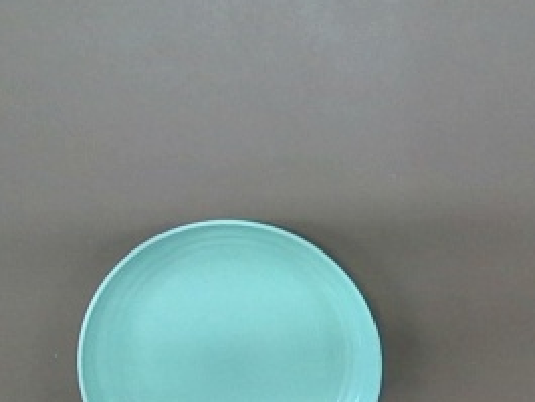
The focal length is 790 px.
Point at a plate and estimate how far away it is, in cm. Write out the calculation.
Location: (229, 344)
Edges: (77, 363), (380, 363)
Apparent size = 380 - 77 = 303 px
Actual size ~ 19.8 cm
Distance from the camera = focal length * actual size / apparent size = 790 * 19.8 / 303 = 51.6 cm
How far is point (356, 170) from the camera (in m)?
0.514
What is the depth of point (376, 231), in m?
0.521
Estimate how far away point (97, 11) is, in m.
0.491
